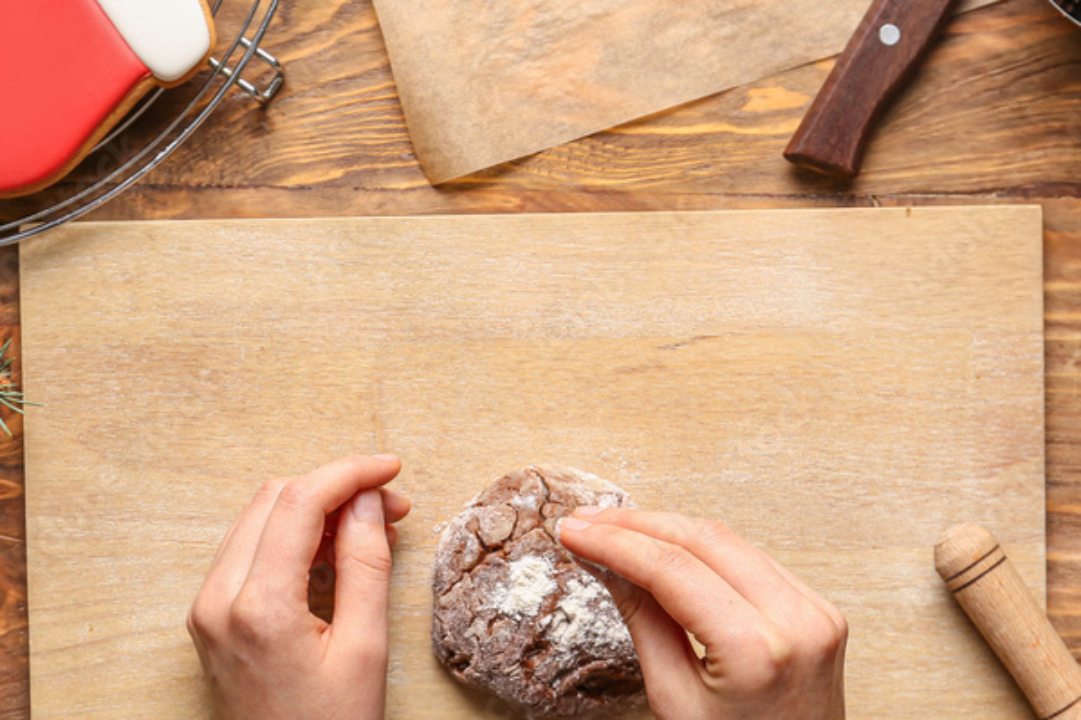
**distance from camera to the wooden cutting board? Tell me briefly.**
Depth: 0.496 metres.

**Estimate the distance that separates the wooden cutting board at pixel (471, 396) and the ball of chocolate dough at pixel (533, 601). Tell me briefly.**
Around 0.084 metres.

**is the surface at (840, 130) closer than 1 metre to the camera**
Yes.

